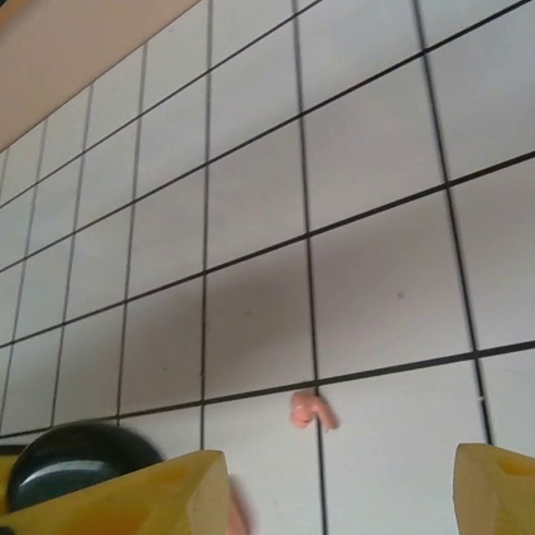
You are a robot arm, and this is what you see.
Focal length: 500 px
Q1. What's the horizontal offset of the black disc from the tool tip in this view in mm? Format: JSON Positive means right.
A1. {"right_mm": -76}

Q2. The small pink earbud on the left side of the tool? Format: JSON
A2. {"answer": true}

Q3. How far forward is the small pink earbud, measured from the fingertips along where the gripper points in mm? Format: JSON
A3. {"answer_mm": 165}

